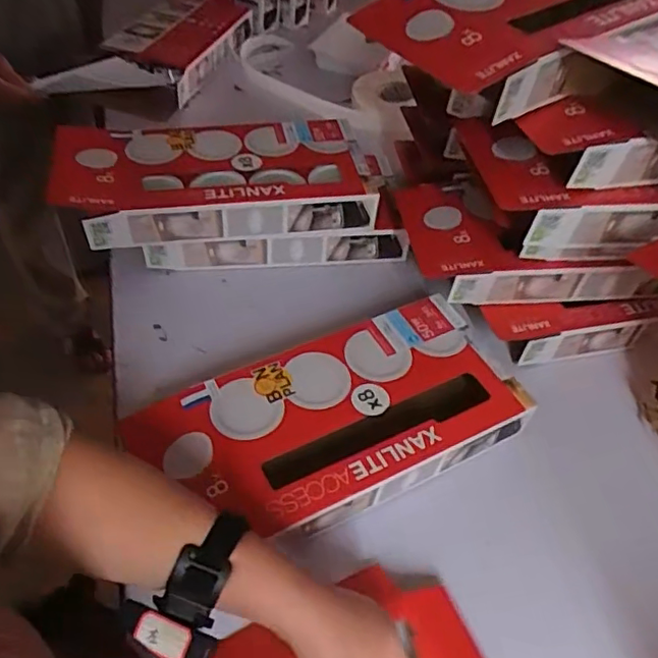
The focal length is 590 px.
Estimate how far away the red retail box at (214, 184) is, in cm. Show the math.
Edges: (47, 189), (380, 180)
Actual size ≈ 44.5 cm
Size in the image = √((380 - 47)² + (189 - 180)²) = 333 px
Distance = focal length · actual size / size in the image = 590 · 44.5 / 333 = 78.8 cm
